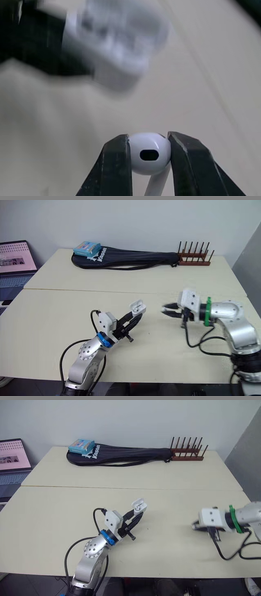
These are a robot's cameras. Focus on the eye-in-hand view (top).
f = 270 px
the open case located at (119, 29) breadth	47 mm
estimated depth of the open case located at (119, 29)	147 mm
